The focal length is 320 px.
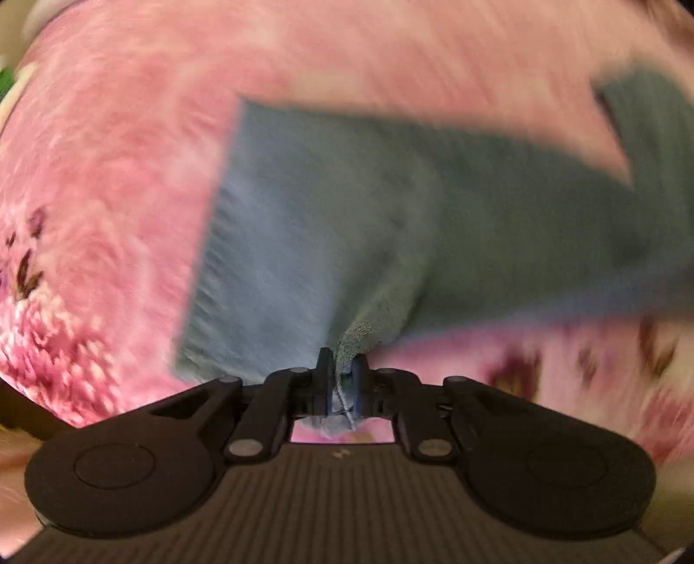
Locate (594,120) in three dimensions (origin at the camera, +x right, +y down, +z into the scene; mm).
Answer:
(243, -152, 207)

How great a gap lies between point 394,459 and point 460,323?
0.14 metres

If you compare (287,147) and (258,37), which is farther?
(258,37)

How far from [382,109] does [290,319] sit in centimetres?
17.2

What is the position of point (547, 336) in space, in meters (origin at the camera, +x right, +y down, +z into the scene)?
(0.137, 0.036, 0.178)

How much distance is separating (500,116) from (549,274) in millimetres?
134

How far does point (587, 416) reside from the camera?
6.57 inches

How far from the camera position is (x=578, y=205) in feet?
0.62

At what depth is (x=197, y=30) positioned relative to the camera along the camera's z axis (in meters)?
0.28

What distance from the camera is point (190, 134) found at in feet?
0.80

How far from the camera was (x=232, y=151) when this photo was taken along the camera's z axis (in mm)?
232

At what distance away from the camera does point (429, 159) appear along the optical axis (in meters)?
0.21

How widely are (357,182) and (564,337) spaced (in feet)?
0.58

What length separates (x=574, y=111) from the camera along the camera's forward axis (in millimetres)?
212

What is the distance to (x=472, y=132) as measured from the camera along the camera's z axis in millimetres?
216

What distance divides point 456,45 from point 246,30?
22.1 cm

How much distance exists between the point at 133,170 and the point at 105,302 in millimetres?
122

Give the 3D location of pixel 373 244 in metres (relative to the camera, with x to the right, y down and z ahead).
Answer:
(0.022, -0.022, 0.200)

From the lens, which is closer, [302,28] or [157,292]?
[157,292]

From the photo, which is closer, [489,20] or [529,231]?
[529,231]

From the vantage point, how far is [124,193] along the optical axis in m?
0.24
